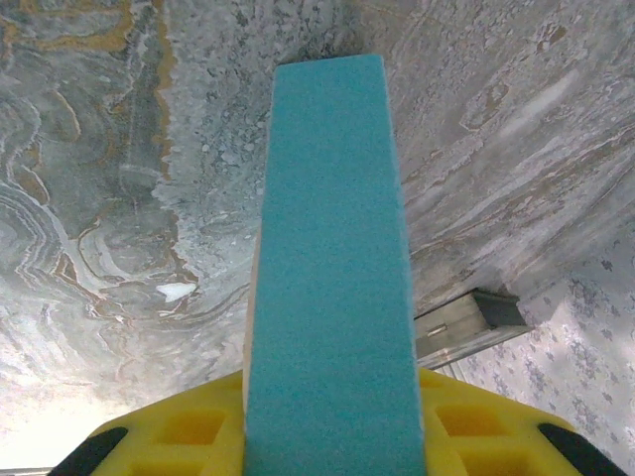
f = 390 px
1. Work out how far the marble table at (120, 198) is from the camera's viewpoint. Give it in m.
From the lens, the marble table at (120, 198) is about 0.125 m away.
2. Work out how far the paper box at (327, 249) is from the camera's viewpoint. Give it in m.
From the lens, the paper box at (327, 249) is about 0.071 m away.
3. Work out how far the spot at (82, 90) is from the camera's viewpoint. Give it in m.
From the lens, the spot at (82, 90) is about 0.090 m away.
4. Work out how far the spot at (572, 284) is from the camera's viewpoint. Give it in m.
From the lens, the spot at (572, 284) is about 0.482 m away.
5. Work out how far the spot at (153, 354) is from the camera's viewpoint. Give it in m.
From the lens, the spot at (153, 354) is about 0.267 m away.
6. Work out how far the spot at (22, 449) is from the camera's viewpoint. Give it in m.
From the lens, the spot at (22, 449) is about 0.399 m away.
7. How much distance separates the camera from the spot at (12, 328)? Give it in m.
The spot at (12, 328) has a depth from the camera of 0.177 m.
